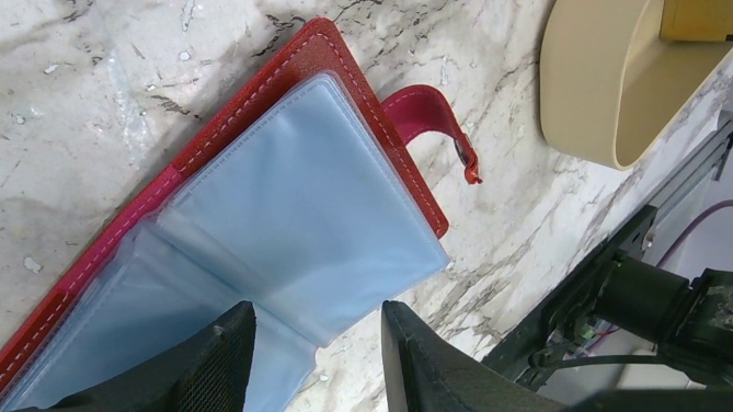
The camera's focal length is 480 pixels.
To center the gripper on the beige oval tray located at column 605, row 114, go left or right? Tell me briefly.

My answer: right.

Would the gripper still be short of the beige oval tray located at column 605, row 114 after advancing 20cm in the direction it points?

no

